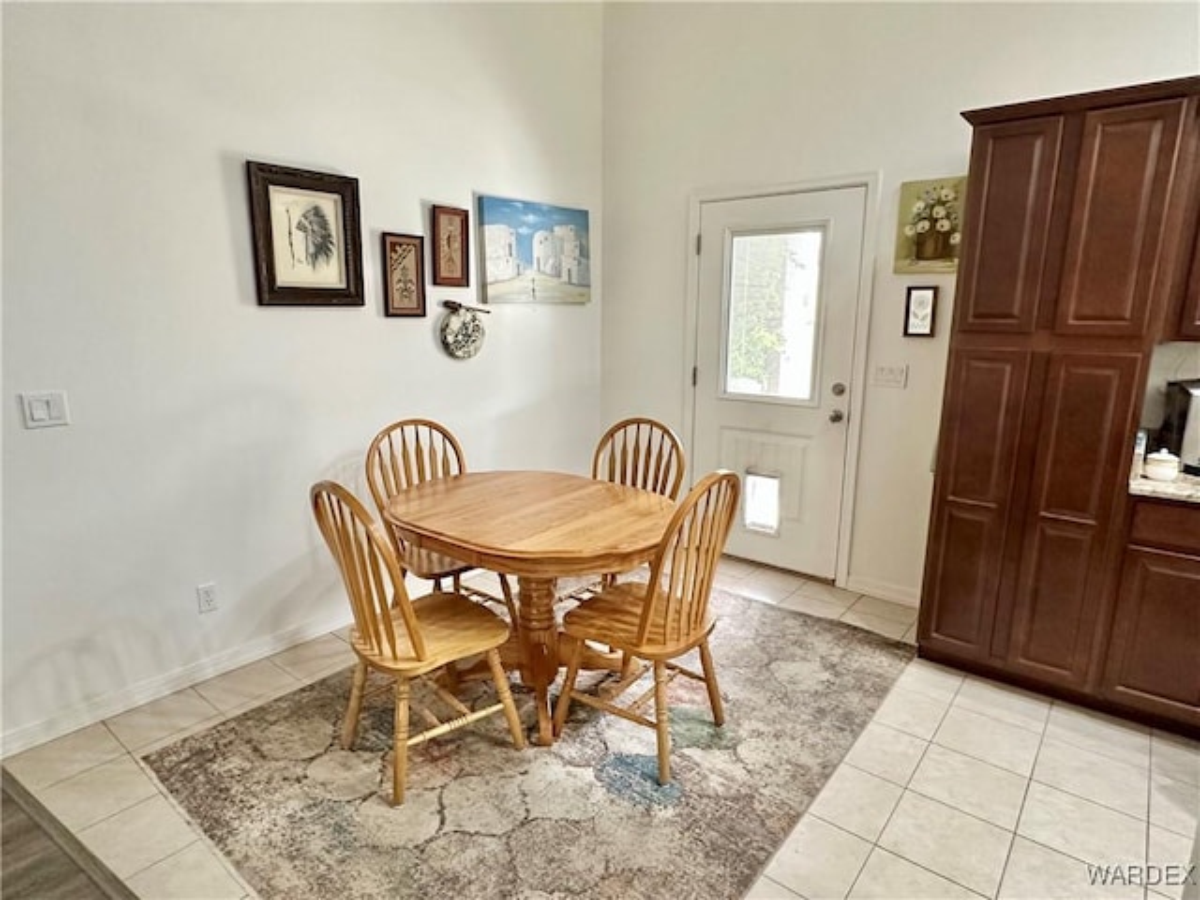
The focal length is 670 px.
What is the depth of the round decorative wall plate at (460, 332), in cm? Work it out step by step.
Edges: (461, 303), (461, 361)
True span ≈ 28.3 cm
Apparent span = 361 - 303 = 58 px
Distance from the camera = focal length * true span / apparent span = 670 * 28.3 / 58 = 326.9 cm
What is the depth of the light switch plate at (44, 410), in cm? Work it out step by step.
Edges: (20, 410), (69, 410)
True span ≈ 15.1 cm
Apparent span = 69 - 20 = 49 px
Distance from the camera = focal length * true span / apparent span = 670 * 15.1 / 49 = 206.5 cm
